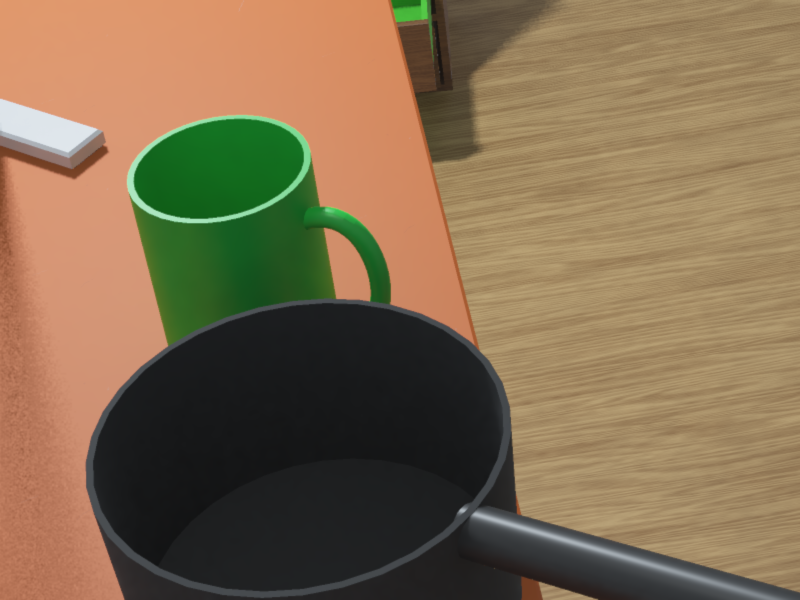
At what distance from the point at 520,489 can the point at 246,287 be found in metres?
1.285

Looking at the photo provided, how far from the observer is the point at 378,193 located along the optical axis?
1007 millimetres

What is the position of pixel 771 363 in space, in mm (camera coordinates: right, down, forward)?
(448, 77, 2197)

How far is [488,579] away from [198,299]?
212mm

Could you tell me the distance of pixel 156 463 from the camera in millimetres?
787

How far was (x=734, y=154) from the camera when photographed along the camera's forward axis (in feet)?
8.327

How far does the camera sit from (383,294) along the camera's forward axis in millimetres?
846

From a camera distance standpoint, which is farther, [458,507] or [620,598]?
[458,507]

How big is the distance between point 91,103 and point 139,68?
0.044 m

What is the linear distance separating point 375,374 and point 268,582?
0.102 meters

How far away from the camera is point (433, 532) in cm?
79.8

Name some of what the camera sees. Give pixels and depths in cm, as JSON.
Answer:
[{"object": "pot", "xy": [341, 473], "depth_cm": 83.3}]

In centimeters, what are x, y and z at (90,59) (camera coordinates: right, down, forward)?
(-19.6, -15.3, 115.7)

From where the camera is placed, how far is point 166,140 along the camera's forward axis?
0.867 meters

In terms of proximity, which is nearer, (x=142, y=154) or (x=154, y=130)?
(x=142, y=154)

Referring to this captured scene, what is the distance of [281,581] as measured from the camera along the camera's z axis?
2.578ft

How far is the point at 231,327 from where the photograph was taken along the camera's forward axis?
785 millimetres

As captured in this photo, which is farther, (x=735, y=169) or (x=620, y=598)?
(x=735, y=169)
